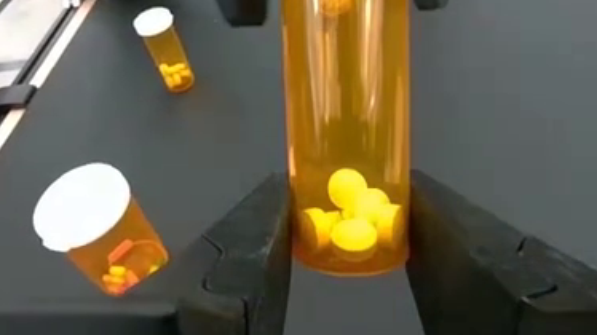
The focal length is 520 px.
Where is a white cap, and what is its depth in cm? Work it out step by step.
Pixel: (83, 203)
Edges: (34, 229), (127, 183)
Apparent size = √((127 - 34)² + (229 - 183)²) = 104 px
Physical size ≈ 4.6 cm
Distance from the camera = focal length × physical size / apparent size = 520 × 4.6 / 104 = 23.0 cm
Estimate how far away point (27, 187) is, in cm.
36.0
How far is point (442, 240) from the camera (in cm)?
8.0
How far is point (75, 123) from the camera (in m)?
0.404
